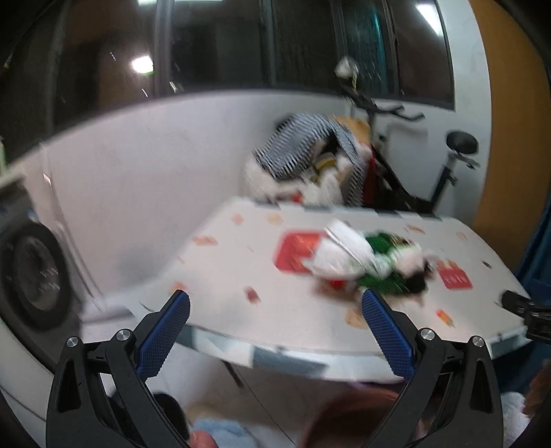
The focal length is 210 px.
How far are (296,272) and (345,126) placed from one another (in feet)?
2.872

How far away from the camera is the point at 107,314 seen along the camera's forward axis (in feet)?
2.721

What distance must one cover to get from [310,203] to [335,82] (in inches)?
55.42

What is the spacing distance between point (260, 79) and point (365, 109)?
746 mm

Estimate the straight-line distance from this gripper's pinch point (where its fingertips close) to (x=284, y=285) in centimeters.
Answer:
29.7

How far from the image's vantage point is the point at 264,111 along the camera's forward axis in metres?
1.141

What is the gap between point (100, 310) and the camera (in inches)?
32.85

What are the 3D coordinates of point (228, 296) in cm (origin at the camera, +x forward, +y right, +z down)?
(39.5, -9.0, 13.2)

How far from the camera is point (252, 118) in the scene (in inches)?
43.99

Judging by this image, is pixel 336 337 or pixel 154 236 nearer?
pixel 336 337

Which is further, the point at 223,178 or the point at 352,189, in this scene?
the point at 223,178

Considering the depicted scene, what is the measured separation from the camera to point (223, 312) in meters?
0.360

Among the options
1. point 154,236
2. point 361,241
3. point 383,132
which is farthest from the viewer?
point 383,132

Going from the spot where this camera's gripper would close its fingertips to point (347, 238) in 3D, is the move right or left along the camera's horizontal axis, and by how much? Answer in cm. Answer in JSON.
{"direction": "right", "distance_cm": 12.9}

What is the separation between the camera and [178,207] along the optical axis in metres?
1.090

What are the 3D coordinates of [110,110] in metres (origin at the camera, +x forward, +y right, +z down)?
(0.742, -0.880, -0.635)

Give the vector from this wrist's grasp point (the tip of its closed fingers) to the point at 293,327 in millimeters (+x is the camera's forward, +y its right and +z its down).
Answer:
(197, 32, 130)

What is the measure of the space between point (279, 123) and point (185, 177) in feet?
2.021

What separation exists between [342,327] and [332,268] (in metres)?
0.104

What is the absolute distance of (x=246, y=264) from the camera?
48.1 centimetres

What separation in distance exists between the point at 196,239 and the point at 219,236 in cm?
6.7

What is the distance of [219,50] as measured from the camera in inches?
37.40

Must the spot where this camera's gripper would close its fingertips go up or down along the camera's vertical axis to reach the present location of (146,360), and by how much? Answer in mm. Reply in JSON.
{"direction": "down", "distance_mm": 19}

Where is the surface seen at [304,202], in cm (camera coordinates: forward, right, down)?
(92.7, 13.3, -11.7)

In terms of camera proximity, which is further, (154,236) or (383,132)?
(383,132)

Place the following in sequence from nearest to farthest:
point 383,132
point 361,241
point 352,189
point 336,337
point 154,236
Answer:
1. point 336,337
2. point 361,241
3. point 352,189
4. point 154,236
5. point 383,132

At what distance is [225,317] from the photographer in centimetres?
35.1
